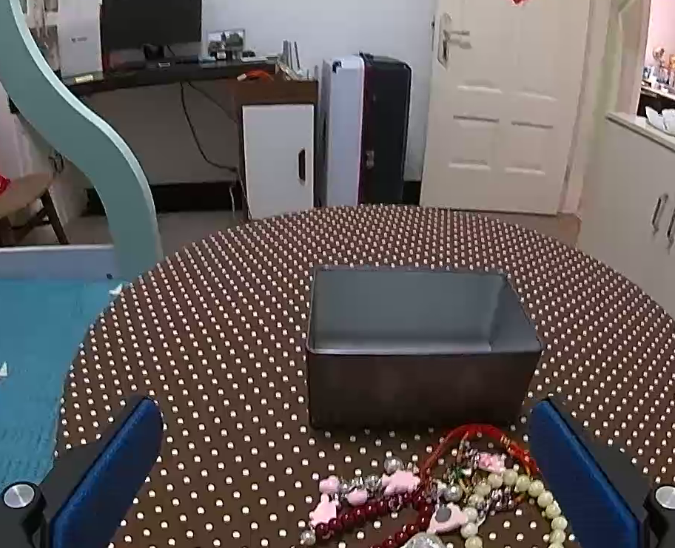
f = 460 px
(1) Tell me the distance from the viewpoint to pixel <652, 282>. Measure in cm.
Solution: 103.9 centimeters
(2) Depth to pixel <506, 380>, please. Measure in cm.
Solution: 26.9 centimeters
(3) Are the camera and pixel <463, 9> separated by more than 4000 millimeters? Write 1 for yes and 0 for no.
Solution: 0
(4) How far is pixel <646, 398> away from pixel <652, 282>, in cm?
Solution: 96.9 centimeters
